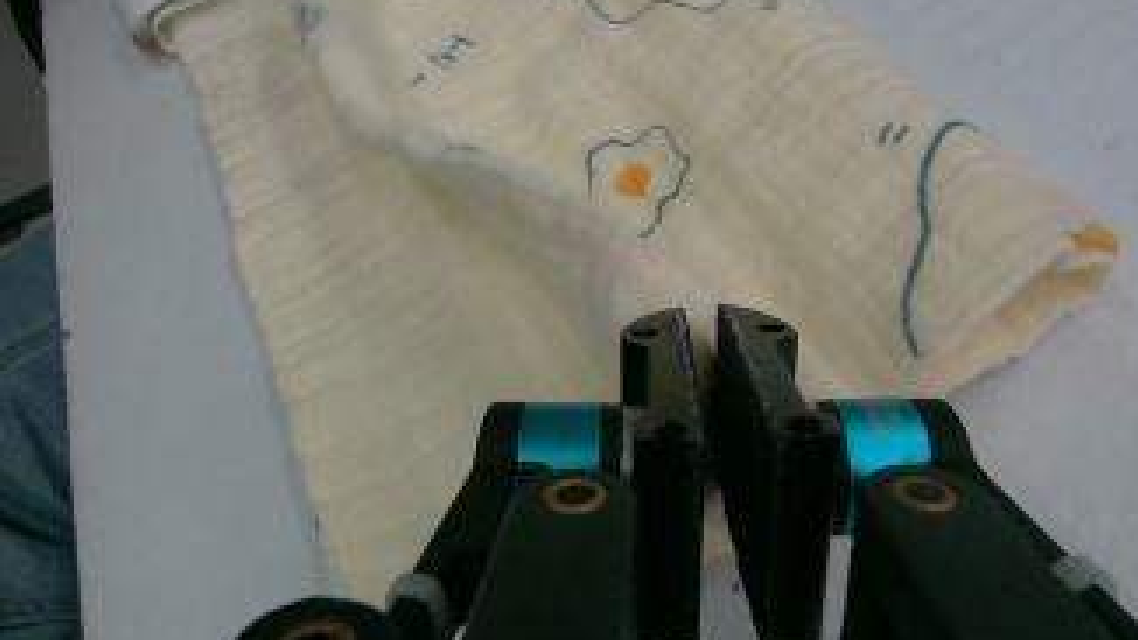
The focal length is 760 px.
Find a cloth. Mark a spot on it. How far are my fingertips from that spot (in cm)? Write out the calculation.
Where the fingertips would meet: at (682, 389), depth ≈ 11.2 cm
Cloth: at (558, 127), depth ≈ 19.3 cm
Ahead = object depth - fingertip depth = 19.3 - 11.2 = 8.1 cm
Right of the fingertips ≈ -2.5 cm
Down from the fingertips ≈ -6.2 cm
Straight-line distance = √(ahead² + right² + down²) = √(8.1² + (-2.5)² + (-6.2)²) = 10.5 cm
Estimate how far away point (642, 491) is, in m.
0.077
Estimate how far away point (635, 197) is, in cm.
17.4
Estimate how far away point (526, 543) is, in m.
0.062
